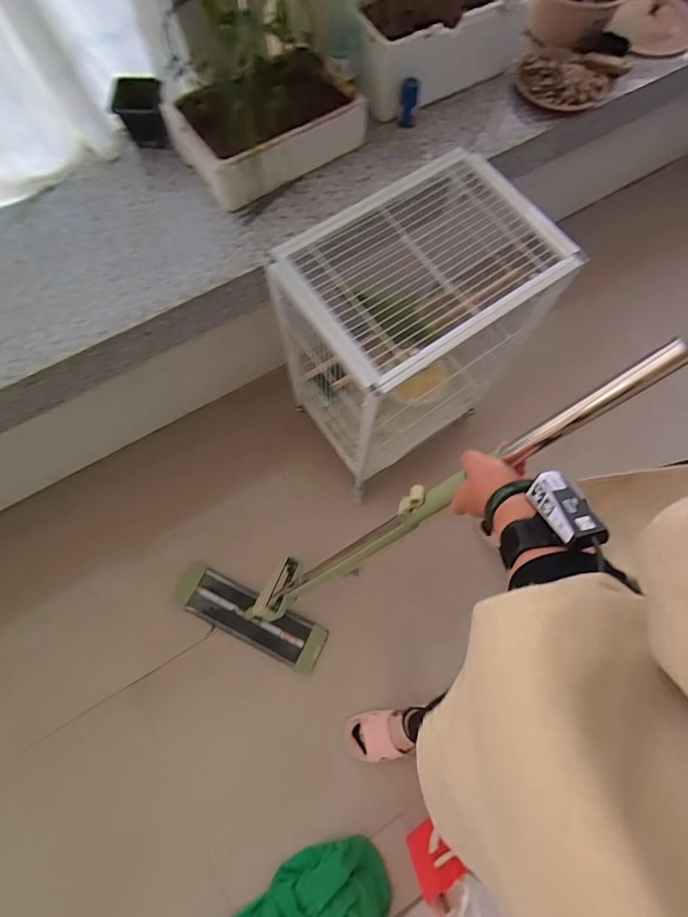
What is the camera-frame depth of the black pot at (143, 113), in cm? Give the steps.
Edge pixels: (141, 76), (141, 148)
True span across the view ≈ 14.3 cm
Span in pixels = 148 - 76 = 72 px
Focal length ≈ 430 px
Depth = focal length * true span / span in pixels = 430 * 14.3 / 72 = 85.4 cm
